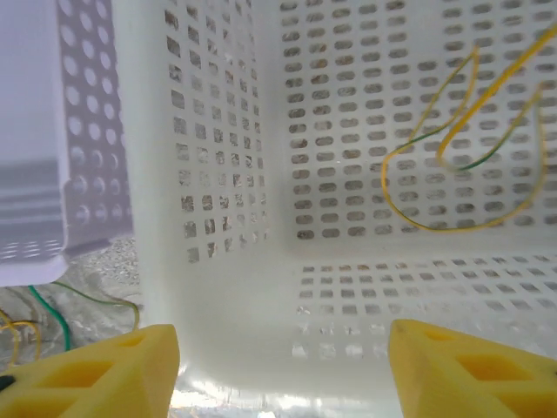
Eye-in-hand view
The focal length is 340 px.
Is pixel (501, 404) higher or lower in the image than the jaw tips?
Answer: Lower.
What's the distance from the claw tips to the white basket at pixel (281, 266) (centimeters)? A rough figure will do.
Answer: Approximately 11 centimeters.
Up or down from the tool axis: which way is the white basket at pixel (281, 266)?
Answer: Down.
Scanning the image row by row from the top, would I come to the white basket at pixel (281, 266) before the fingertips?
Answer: Yes.
